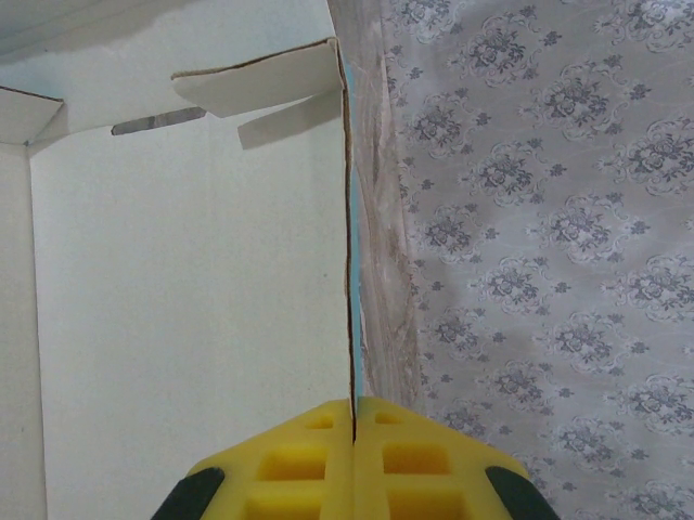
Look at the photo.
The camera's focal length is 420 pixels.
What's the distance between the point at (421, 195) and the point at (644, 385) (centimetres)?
Close to 29.0 cm.
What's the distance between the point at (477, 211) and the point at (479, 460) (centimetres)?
Close to 40.5 cm.
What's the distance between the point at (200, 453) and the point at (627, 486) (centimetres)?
Close to 49.0 cm.
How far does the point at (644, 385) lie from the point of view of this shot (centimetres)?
Its depth is about 40.7 cm.
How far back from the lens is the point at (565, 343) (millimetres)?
About 434 mm.
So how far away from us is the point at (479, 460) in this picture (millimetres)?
Depth: 65 mm.
